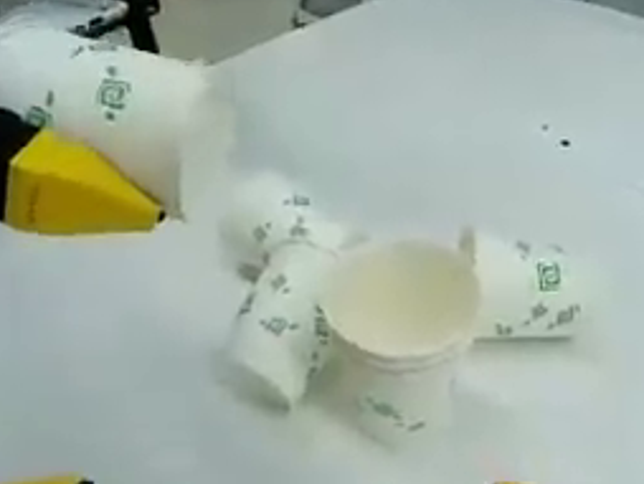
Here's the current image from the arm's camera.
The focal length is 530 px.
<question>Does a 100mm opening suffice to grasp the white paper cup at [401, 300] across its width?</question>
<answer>yes</answer>
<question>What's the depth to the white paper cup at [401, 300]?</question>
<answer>Its depth is about 246mm.</answer>
